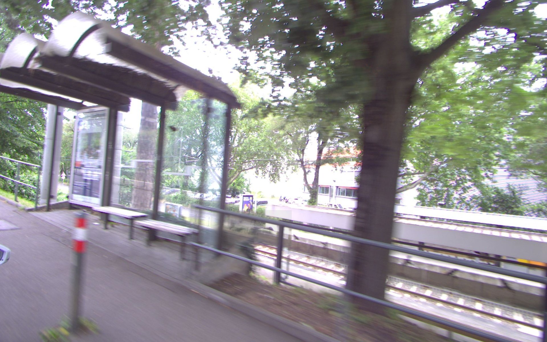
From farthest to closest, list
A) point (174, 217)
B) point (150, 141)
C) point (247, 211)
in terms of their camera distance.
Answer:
1. point (247, 211)
2. point (174, 217)
3. point (150, 141)

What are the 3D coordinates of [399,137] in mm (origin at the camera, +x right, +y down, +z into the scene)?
(1397, -442, 3140)

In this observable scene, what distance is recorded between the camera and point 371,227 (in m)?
3.13

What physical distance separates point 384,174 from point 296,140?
81.1 ft

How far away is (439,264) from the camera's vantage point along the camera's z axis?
14564mm

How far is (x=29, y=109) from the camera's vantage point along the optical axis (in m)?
11.7

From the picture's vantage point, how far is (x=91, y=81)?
380 centimetres

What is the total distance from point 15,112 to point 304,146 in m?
20.5

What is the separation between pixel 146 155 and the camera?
10187mm

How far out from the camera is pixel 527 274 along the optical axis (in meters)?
13.6

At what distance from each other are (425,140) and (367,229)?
4.88 meters

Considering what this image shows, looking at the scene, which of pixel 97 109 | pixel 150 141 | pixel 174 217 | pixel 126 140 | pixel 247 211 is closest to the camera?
pixel 97 109

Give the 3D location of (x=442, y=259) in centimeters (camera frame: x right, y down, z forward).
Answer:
(959, 444, 1604)

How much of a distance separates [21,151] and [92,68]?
40.0 ft

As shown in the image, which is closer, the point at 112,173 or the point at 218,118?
the point at 112,173

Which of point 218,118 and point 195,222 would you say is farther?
point 195,222

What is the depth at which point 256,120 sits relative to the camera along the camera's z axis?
8934mm

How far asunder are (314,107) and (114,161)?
4.56 meters

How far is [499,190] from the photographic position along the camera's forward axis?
88.3 feet

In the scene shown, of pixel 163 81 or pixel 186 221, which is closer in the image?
pixel 163 81

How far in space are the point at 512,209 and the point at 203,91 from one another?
32917 millimetres

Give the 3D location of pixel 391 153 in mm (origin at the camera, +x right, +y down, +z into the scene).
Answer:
(1303, -267, 3137)

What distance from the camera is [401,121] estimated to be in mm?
3155
